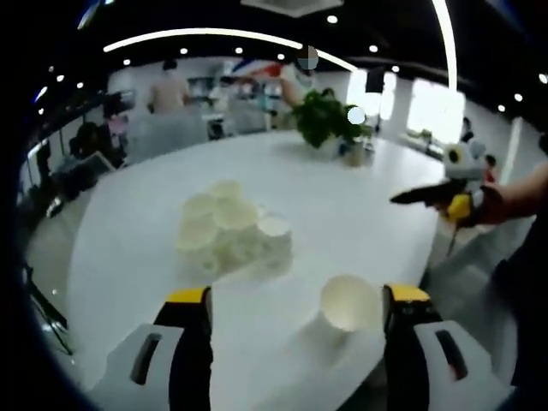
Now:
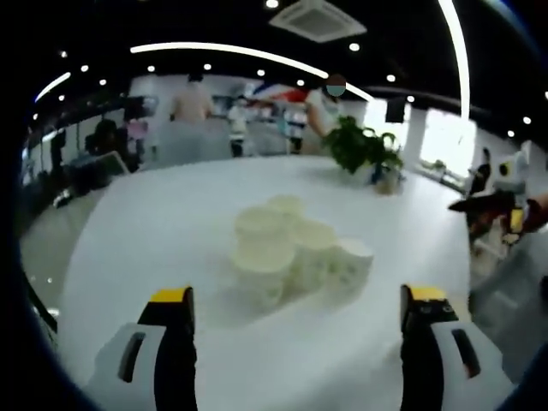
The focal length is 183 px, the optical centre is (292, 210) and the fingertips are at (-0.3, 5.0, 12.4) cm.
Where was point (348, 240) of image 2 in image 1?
[270, 220]
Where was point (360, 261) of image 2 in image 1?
[274, 240]
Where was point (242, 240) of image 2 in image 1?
[184, 225]
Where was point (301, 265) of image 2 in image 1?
[227, 242]
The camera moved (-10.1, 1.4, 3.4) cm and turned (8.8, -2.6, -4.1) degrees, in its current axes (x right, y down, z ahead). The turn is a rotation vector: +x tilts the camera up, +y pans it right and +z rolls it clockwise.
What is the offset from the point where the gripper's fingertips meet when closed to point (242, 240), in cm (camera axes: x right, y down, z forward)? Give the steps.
Same point in image 1: (184, 225)
Lens distortion: too large to triangulate
Depth ≈ 21.9 cm
Right of the camera ≈ -6.1 cm
Down from the camera ≈ 3.7 cm
Offset = (right, down, depth) - fingertips = (-6.1, 3.7, 21.9) - (-0.3, 5.0, 12.4) = (-5.8, -1.3, 9.5) cm
Between the fingers? no
